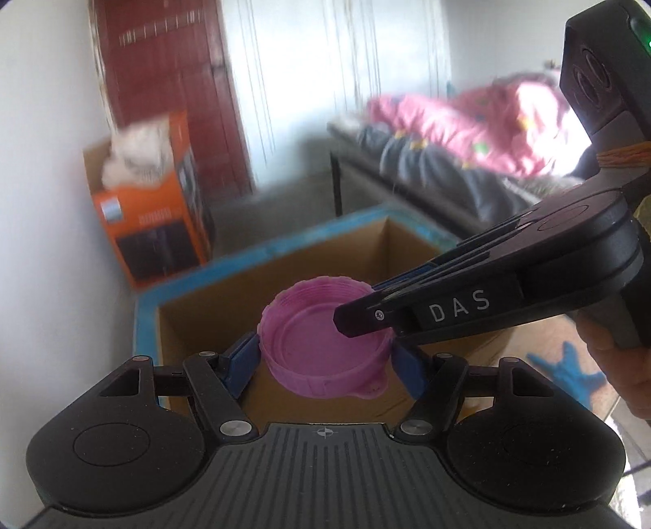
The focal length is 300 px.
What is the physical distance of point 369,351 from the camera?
13.6cm

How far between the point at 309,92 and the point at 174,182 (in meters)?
1.20

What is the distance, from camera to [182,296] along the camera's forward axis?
1.009ft

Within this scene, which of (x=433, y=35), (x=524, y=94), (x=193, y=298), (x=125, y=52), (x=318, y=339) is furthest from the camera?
(x=433, y=35)

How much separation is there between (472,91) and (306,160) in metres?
1.27

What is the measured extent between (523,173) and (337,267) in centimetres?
58.0

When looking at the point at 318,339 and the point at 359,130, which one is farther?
the point at 359,130

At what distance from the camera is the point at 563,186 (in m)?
0.46

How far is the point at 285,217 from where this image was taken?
1.73 m

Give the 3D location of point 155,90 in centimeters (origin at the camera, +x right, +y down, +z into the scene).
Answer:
(-105.4, -110.1, 142.9)

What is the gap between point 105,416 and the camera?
0.177 ft

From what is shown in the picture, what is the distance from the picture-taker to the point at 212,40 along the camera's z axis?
54.63 inches

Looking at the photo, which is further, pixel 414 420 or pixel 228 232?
pixel 228 232

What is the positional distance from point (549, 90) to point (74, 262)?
172.4cm

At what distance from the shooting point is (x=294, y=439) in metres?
0.06

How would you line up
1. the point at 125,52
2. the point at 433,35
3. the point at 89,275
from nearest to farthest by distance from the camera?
the point at 89,275 → the point at 125,52 → the point at 433,35

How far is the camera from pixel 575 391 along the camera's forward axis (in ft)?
0.83

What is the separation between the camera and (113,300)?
117.0cm

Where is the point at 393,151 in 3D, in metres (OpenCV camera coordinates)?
(0.194, -0.345, 0.840)

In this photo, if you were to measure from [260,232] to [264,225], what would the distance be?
0.07m

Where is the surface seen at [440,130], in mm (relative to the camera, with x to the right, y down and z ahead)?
(342, -422, 820)

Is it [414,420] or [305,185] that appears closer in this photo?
[414,420]

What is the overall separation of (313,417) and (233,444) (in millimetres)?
264
